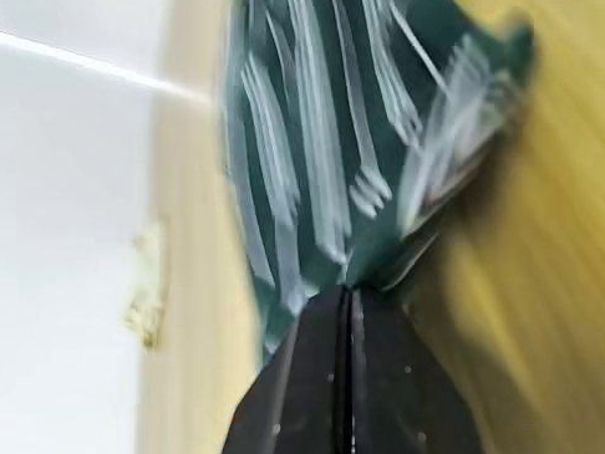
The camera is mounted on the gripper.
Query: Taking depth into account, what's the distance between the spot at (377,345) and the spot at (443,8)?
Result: 0.103 m
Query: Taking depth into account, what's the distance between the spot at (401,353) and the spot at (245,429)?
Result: 0.028 m
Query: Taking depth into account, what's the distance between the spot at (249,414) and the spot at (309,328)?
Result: 0.019 m
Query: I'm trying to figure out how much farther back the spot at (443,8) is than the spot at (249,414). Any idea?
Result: 0.054 m
